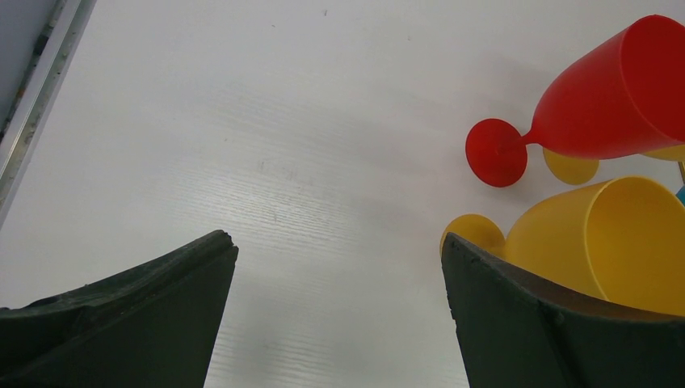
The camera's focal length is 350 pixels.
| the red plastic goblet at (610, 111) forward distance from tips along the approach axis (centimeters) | 9.8 |
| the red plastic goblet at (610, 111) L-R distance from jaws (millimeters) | 167 to the right |
